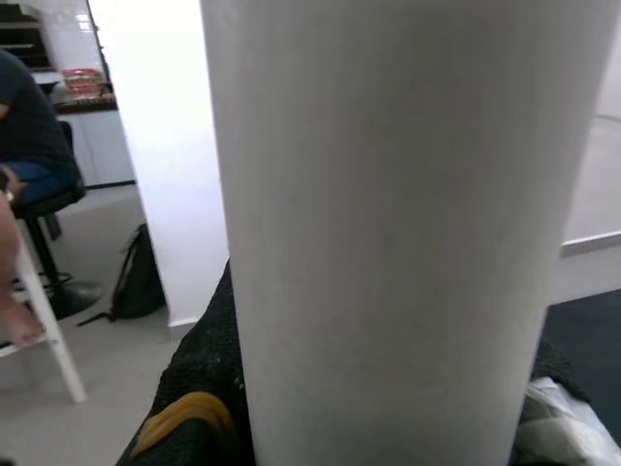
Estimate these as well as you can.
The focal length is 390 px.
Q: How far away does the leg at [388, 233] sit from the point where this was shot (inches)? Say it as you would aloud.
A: two inches
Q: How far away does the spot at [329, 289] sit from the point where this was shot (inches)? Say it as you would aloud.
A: two inches
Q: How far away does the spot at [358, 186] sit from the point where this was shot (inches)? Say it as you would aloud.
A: two inches
